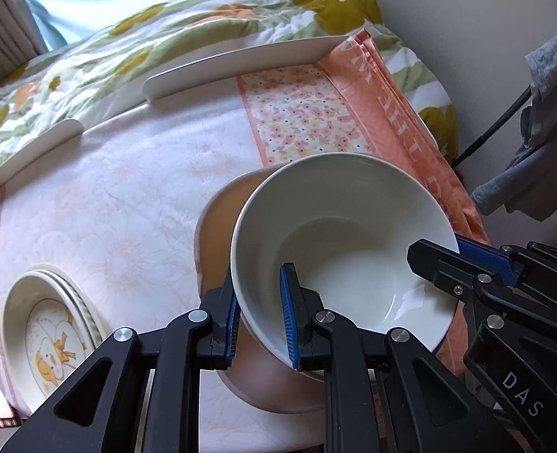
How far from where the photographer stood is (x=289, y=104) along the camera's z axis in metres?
0.243

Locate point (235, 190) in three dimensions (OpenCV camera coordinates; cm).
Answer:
(-2.6, -2.1, 14.4)

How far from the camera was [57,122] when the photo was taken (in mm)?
490

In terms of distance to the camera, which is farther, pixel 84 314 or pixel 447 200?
pixel 447 200

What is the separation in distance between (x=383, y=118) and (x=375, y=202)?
14.3cm

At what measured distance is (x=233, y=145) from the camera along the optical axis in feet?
0.748

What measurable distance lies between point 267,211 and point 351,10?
0.697 m

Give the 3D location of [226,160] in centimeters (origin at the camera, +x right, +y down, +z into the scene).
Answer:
(-4.8, -6.2, 22.3)

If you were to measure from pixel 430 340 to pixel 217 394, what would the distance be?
16.0cm

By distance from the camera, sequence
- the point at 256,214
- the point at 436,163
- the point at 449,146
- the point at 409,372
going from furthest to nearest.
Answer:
1. the point at 449,146
2. the point at 436,163
3. the point at 256,214
4. the point at 409,372

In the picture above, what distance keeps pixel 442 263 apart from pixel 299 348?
0.077 m

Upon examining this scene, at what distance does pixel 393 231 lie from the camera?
0.139 meters

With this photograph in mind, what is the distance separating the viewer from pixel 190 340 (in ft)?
0.221

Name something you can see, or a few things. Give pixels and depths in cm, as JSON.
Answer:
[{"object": "white bowl", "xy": [342, 242], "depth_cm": 14.6}]

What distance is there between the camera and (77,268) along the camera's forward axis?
0.623 ft

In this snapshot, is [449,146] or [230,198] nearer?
[230,198]

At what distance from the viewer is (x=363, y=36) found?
8.14 inches

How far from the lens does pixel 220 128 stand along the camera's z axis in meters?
0.234
